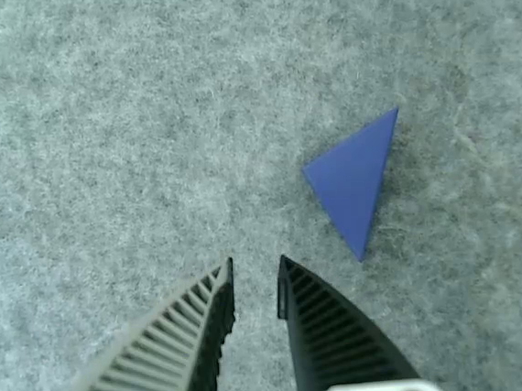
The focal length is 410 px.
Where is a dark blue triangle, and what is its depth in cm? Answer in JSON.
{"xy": [345, 178], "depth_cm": 17.6}
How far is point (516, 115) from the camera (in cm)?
18.5
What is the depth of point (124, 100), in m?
0.19
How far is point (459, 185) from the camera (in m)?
0.18
